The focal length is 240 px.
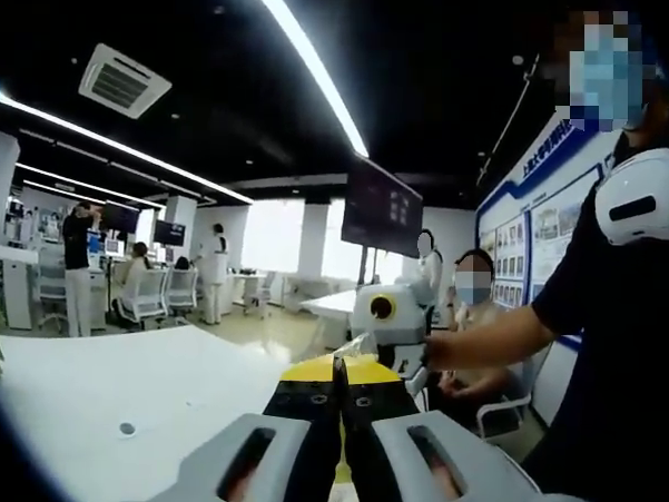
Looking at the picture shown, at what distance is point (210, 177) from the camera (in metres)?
4.503

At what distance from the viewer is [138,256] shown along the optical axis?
191.6 centimetres

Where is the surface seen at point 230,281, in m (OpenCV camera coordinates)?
(-1.913, 0.560, 4.043)

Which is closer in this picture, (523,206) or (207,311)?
(523,206)

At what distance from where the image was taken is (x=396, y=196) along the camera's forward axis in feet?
3.404

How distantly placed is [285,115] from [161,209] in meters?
5.243

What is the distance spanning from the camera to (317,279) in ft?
16.548

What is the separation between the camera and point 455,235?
14.518 ft

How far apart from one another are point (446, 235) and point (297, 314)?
3.585m

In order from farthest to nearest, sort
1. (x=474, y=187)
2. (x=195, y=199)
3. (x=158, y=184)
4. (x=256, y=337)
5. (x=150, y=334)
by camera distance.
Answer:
(x=195, y=199), (x=158, y=184), (x=474, y=187), (x=256, y=337), (x=150, y=334)

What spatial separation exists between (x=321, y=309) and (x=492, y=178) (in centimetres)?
316.1

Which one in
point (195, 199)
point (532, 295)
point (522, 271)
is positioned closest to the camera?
point (532, 295)

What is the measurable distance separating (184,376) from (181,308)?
8.549ft

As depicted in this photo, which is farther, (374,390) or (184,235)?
(184,235)

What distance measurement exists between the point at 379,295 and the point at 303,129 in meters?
3.163

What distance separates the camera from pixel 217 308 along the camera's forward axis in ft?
11.135

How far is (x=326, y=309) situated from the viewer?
2.218m

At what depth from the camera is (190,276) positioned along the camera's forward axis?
2700mm

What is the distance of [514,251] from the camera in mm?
2192

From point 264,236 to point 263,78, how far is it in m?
4.191

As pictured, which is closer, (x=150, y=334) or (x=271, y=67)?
(x=150, y=334)

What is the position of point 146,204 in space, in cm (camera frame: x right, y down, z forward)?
(-565.4, -135.9, 530.0)

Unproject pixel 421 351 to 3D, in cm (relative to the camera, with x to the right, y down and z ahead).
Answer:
(8.6, 10.0, 20.8)
